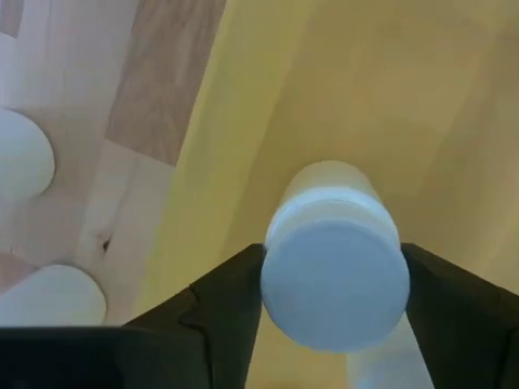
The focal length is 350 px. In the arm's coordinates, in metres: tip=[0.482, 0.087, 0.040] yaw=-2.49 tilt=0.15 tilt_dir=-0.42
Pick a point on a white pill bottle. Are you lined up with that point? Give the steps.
White pill bottle: at (331, 259)
Spot straight below the gripper: (333, 257)
Error right in the picture ≈ -0.001 m
Error up in the picture ≈ 0.010 m
Picture right, in the arm's axes = (cos(yaw), sin(yaw)) = (cos(-2.49), sin(-2.49)) = (-0.795, -0.606)
Picture up, in the arm's axes = (-sin(yaw), cos(yaw)) = (0.606, -0.795)
Move = error right · picture right + error up · picture up = -0.001 · (-0.795, -0.606) + 0.010 · (0.606, -0.795) = (0.007, -0.007) m
New position = tip + move = (0.482, 0.087) + (0.007, -0.007) = (0.489, 0.080) m
Distance to move = √(0.007² + (-0.007)²) = 0.010 m
Lined up (within 0.02 m)? 0.010 < 0.02, so yes
